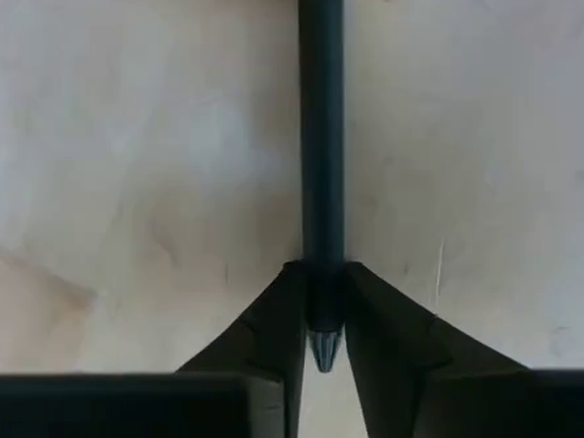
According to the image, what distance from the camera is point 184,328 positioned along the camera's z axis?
103 mm

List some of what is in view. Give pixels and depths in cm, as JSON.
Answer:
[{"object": "black pen", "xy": [320, 152], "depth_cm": 8.9}]

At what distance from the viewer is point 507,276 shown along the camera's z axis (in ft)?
0.318

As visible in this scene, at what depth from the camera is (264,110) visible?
0.294 ft

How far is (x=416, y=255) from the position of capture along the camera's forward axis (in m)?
0.096

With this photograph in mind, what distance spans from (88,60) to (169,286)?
5.2cm

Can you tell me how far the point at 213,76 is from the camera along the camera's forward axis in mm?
88

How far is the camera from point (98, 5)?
0.086m

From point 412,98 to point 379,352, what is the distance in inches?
2.02

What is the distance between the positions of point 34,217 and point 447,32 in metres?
0.098

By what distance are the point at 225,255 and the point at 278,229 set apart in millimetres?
14

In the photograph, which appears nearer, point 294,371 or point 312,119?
point 294,371

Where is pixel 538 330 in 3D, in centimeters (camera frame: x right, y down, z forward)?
(5.8, 2.6, 10.0)

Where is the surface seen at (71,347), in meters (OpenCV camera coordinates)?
(-0.055, 0.032, 0.105)

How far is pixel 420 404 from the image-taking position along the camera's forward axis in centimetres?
6.3

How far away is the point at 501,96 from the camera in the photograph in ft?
0.287

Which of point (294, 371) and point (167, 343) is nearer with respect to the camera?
point (294, 371)
